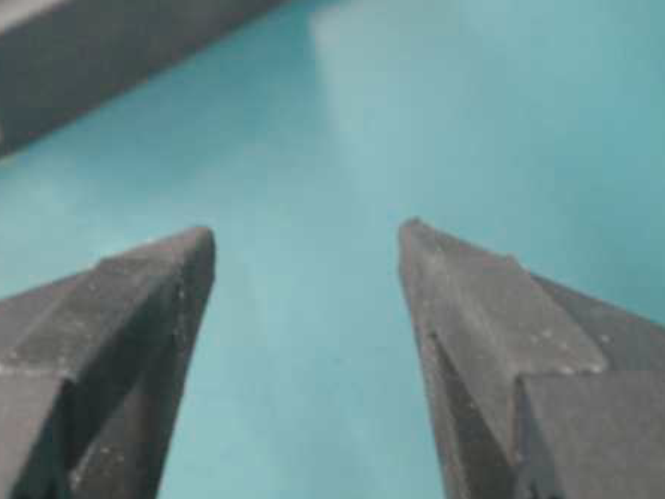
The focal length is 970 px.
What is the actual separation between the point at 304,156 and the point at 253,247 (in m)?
0.026

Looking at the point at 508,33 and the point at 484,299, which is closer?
the point at 484,299

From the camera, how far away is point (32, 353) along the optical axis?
0.283 feet

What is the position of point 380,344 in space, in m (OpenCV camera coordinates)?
(0.010, 0.021, 0.213)

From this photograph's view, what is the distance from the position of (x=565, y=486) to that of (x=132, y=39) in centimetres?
19.1

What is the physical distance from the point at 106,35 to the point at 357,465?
11.7cm

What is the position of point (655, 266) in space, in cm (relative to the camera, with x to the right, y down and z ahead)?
(7.1, 0.4, 21.7)

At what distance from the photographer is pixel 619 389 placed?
0.083 meters

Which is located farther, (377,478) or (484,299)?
(377,478)

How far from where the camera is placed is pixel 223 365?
21.5cm

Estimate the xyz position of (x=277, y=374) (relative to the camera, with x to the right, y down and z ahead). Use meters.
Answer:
(-0.012, 0.027, 0.213)

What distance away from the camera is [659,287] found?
0.704 feet

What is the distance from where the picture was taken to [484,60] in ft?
0.775

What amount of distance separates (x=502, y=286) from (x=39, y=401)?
0.053m

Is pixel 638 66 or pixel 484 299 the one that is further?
pixel 638 66

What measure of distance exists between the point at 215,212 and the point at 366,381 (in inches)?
2.06

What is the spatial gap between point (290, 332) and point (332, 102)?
5.8cm

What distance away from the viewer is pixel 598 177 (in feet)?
0.742

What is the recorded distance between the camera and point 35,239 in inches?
8.87

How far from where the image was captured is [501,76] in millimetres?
235

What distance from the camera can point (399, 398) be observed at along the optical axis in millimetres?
209
